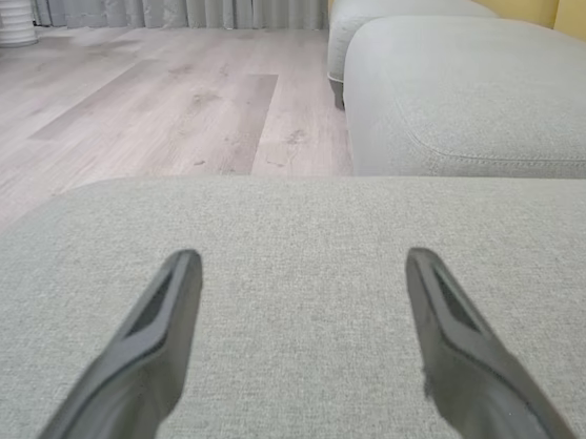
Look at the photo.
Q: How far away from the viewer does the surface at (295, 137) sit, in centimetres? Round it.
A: Depth: 162 cm.
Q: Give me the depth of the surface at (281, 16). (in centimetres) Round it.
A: I'd estimate 354 cm.
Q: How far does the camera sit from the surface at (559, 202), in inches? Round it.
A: That's 15 in.
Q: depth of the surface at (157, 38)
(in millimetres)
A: 3214 mm or so.
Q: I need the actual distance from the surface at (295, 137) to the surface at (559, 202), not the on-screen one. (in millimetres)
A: I get 1271 mm.
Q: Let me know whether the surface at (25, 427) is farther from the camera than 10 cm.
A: yes
